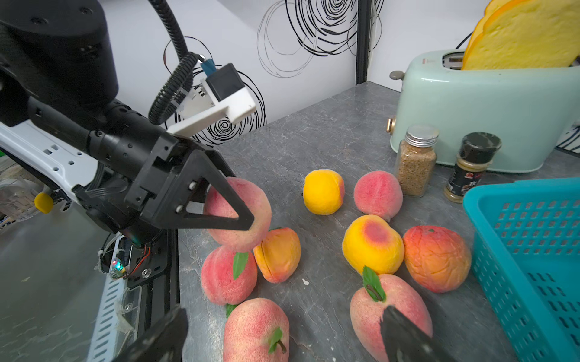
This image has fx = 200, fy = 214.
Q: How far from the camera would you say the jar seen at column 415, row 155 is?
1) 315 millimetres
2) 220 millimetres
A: 1
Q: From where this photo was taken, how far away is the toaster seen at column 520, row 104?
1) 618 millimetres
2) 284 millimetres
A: 2
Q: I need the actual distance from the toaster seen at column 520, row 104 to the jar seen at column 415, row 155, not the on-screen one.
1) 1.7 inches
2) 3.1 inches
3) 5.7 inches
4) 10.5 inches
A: 3
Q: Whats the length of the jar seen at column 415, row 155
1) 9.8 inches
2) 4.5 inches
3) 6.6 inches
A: 2
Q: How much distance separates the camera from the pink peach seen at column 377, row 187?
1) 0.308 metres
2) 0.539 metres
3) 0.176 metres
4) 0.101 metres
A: 1
